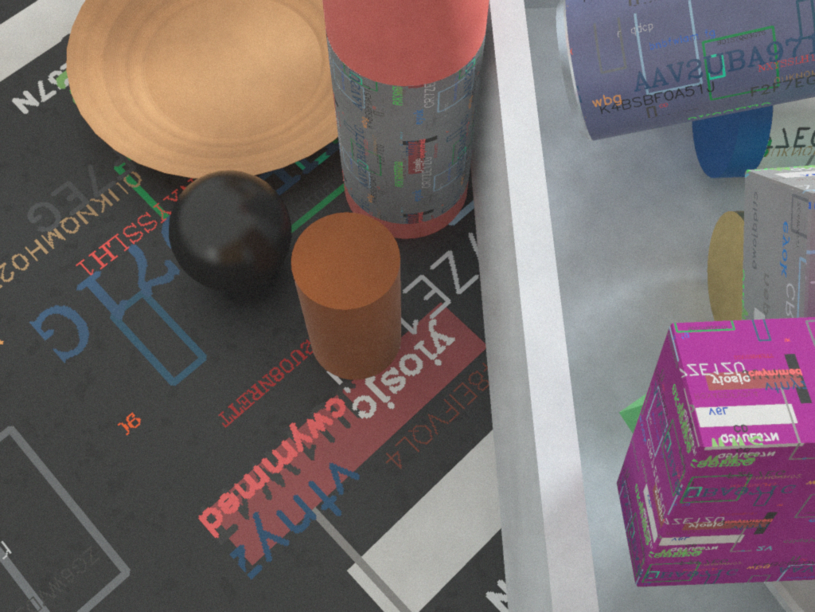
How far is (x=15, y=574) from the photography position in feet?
1.28

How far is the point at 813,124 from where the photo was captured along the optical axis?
1.370ft

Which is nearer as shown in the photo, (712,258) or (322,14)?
(712,258)

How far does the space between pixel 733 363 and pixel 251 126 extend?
31.4 cm

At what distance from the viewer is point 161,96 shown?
0.49m

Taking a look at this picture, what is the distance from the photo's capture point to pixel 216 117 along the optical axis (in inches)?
19.06

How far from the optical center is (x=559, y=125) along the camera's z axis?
1.586 feet

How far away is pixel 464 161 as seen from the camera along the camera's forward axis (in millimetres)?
422

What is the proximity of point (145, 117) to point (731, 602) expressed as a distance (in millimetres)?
366

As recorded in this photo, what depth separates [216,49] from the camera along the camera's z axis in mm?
503

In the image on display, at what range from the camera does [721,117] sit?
0.44m

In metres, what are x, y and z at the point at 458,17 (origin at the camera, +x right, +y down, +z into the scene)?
(0.018, -0.103, 0.328)

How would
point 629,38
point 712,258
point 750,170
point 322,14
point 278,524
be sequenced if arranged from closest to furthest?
point 750,170 < point 629,38 < point 278,524 < point 712,258 < point 322,14

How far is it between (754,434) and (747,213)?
0.468 feet

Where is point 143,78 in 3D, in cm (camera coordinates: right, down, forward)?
(-14.3, -12.3, 49.4)

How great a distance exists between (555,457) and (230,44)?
1.057ft

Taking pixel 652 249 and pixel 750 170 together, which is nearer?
pixel 750 170
